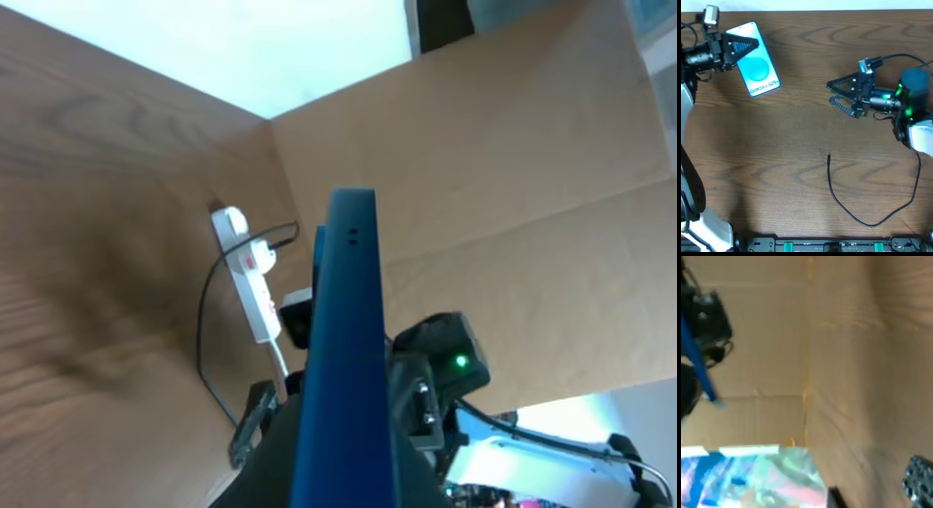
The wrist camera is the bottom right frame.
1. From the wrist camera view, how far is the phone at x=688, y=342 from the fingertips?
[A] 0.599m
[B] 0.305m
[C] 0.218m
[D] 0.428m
[C]
